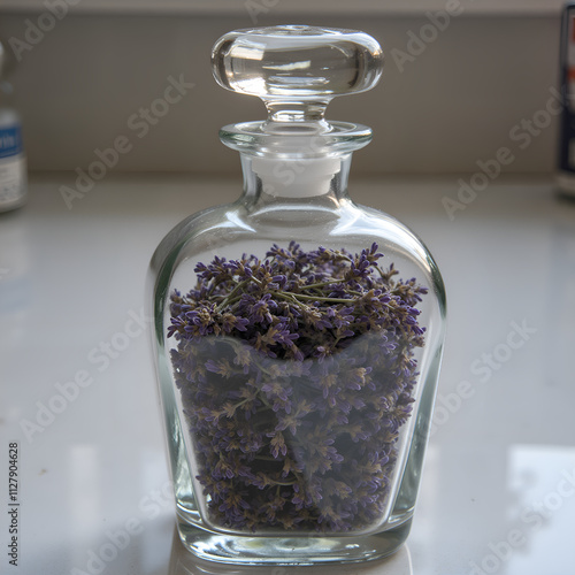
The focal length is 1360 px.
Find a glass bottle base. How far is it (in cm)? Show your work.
Pixel: (291, 547)
Opposite edges: (183, 543), (399, 545)
Apparent size = √((399 - 183)² + (545 - 543)²) = 216 px
Actual size ≈ 6.1 cm
Distance = focal length · actual size / apparent size = 1360 · 6.1 / 216 = 38.4 cm
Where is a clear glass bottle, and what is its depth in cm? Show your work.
Pixel: (296, 324)
Opposite edges: (296, 25), (300, 564)
Apparent size = √((300 - 296)² + (564 - 25)²) = 539 px
Actual size ≈ 14.9 cm
Distance = focal length · actual size / apparent size = 1360 · 14.9 / 539 = 37.6 cm
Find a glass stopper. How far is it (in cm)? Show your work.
Pixel: (297, 67)
Opposite edges: (213, 67), (382, 67)
Apparent size = 382 - 213 = 169 px
Actual size ≈ 4.6 cm
Distance = focal length · actual size / apparent size = 1360 · 4.6 / 169 = 37.0 cm
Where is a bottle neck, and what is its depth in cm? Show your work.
Pixel: (296, 178)
Opposite edges: (244, 178), (347, 177)
Apparent size = √((347 - 244)² + (178 - 177)²) = 103 px
Actual size ≈ 3.0 cm
Distance = focal length · actual size / apparent size = 1360 · 3.0 / 103 = 39.6 cm
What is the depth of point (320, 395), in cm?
36.5
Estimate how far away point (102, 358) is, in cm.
52.5
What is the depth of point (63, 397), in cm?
48.9
